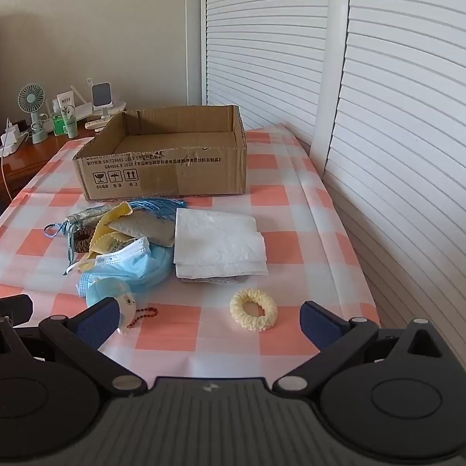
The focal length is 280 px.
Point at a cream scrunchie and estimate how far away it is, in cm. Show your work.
Pixel: (256, 324)
Opposite edges: (233, 296), (274, 323)
Span in pixels = sqrt((274 - 233)^2 + (323 - 296)^2) = 49 px
Physical span: about 4.7 cm
Depth = focal length * physical span / span in pixels = 280 * 4.7 / 49 = 26.9 cm
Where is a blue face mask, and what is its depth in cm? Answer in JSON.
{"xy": [141, 264], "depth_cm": 27.5}
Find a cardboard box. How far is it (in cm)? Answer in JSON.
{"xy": [189, 150], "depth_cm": 36.6}
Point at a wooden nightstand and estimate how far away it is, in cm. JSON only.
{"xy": [26, 162], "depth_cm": 69.9}
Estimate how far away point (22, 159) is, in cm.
71.4
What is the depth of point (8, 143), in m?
0.742
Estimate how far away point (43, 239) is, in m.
0.362
